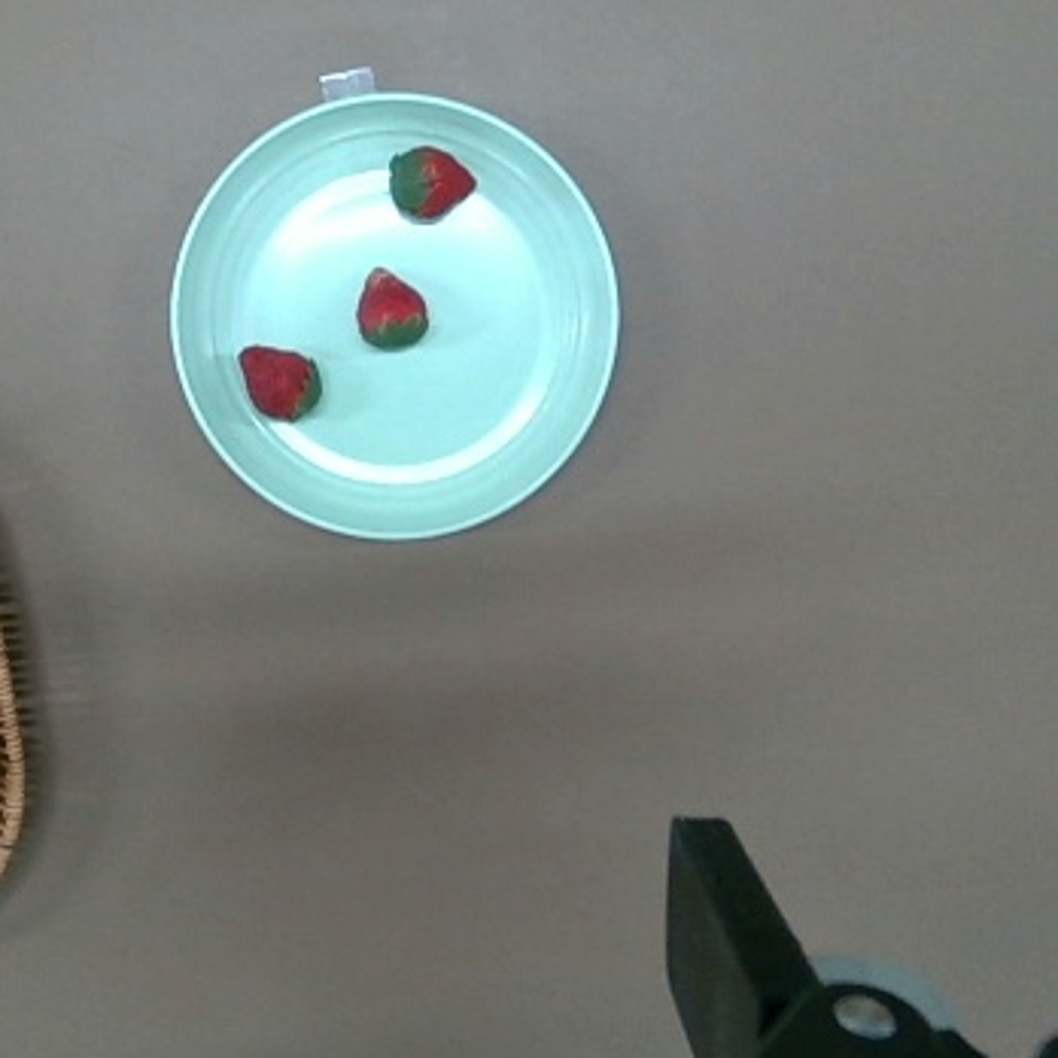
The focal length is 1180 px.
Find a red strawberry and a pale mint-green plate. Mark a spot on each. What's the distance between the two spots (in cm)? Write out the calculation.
Red strawberry: pixel (427, 177), depth ≈ 52.4 cm
Pale mint-green plate: pixel (427, 436), depth ≈ 54.2 cm
Offset across the image ≈ 11.5 cm
Depth offset = 54.2 − 52.4 = 1.8 cm
Total distance = √(offset across the image² + depth offset²) = √(11.5² + 1.8²) = 11.6 cm
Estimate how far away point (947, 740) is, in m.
0.557
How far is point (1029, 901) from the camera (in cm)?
56.3
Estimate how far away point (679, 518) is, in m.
0.551
